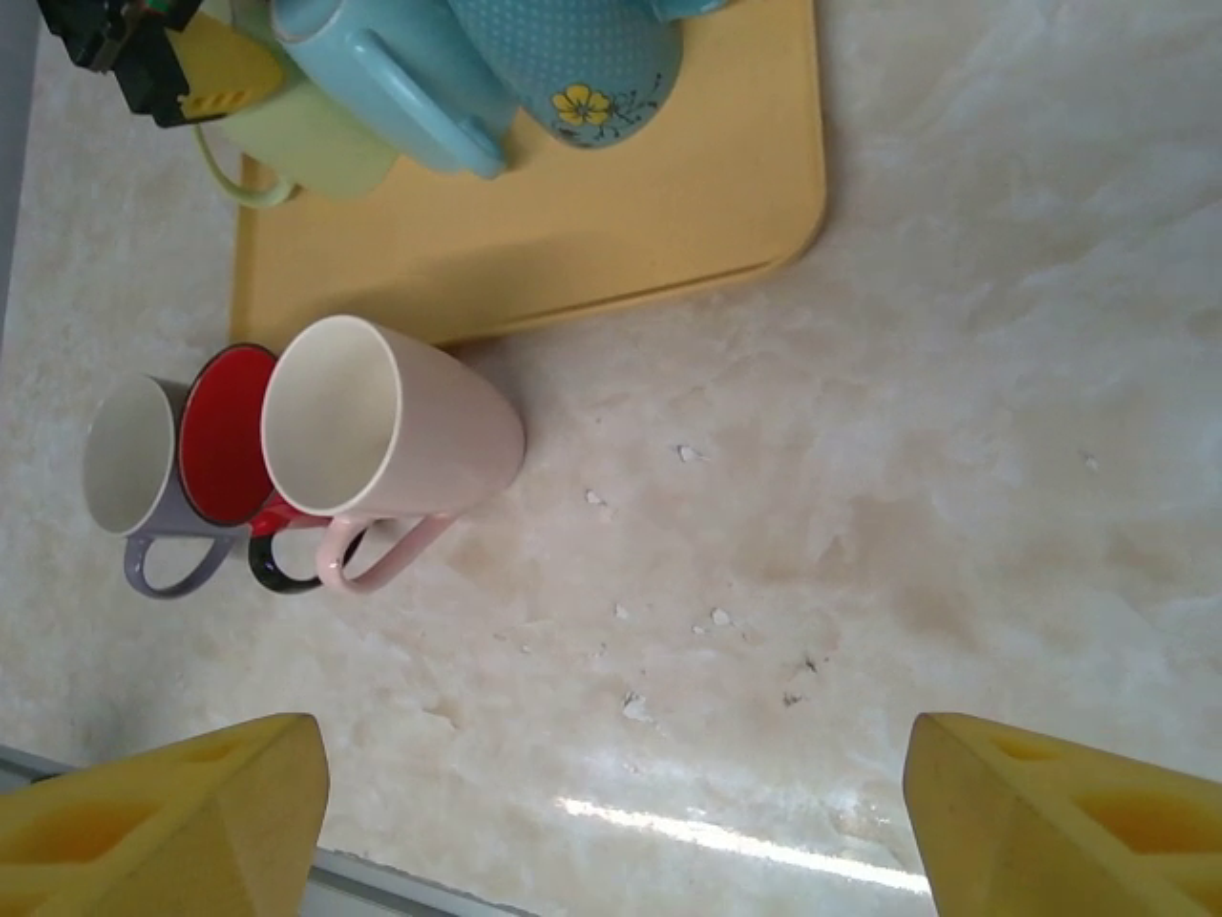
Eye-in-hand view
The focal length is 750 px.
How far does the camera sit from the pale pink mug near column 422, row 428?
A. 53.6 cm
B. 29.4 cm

B

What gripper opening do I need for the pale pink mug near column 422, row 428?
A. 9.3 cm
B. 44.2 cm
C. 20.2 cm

A

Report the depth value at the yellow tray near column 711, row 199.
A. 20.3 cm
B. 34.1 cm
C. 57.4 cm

B

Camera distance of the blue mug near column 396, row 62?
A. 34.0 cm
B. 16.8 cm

A

